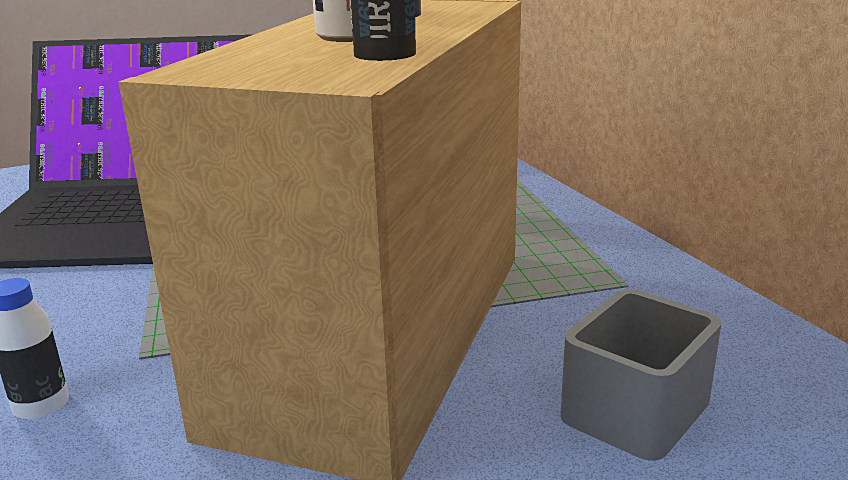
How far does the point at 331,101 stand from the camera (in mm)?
441

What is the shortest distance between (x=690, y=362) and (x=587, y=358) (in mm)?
72

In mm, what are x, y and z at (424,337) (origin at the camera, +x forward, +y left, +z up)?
(570, 0, -71)

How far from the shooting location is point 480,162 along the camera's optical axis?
2.200 feet

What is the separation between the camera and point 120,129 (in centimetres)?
109.4

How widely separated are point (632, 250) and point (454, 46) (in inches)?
16.51

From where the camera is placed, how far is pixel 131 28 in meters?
3.310

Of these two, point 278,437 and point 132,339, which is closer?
point 278,437

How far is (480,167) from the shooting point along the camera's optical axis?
2.207ft

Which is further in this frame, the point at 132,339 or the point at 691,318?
the point at 132,339

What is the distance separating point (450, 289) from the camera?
2.046 feet

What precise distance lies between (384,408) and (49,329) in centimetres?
29.7

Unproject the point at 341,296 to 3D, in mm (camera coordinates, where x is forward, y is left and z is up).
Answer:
(495, 52, -36)

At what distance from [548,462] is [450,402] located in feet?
0.334

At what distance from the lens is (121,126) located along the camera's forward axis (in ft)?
3.590

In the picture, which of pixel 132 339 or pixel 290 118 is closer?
pixel 290 118

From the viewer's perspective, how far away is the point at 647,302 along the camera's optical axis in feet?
2.098

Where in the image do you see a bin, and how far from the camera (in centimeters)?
(633, 390), 55.5 centimeters
